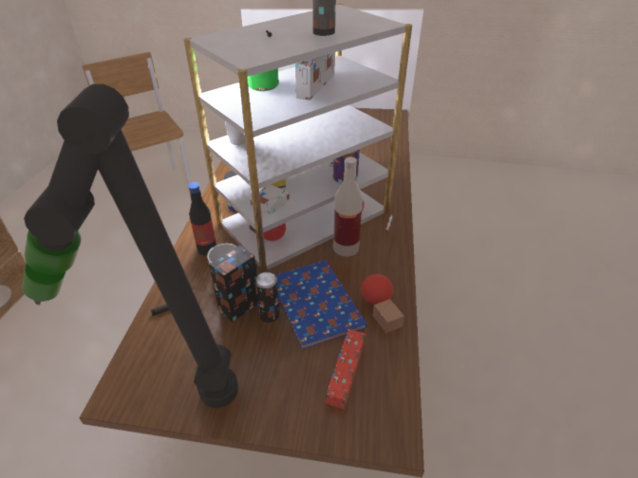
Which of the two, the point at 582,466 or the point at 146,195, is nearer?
the point at 146,195

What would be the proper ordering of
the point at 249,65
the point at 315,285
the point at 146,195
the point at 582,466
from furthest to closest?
the point at 582,466 > the point at 315,285 > the point at 249,65 > the point at 146,195

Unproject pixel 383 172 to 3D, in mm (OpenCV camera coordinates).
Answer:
(193, -204, 1403)

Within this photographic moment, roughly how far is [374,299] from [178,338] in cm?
50.0

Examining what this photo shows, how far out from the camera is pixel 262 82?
3.822ft

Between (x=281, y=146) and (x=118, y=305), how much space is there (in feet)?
5.160

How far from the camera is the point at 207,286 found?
4.092 feet

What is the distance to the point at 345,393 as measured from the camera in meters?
0.966

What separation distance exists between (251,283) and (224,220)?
1.244ft

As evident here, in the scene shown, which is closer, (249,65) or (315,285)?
(249,65)

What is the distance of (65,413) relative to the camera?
6.176 feet

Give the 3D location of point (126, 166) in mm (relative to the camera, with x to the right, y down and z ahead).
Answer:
(-265, -100, 615)

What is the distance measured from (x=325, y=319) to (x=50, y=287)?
63.9cm

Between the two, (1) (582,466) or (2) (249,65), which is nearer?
(2) (249,65)

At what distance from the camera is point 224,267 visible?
1063 millimetres

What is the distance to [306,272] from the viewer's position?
127.0 centimetres

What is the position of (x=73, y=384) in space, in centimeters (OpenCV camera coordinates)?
(-110.2, 65.4, 198.6)

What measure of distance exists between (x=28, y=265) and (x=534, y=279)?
95.78 inches

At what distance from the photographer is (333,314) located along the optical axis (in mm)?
1157

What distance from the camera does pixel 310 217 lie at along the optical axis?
1459 mm

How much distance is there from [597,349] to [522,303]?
0.369m

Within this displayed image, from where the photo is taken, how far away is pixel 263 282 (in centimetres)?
107.7

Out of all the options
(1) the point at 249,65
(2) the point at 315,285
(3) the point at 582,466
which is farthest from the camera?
(3) the point at 582,466
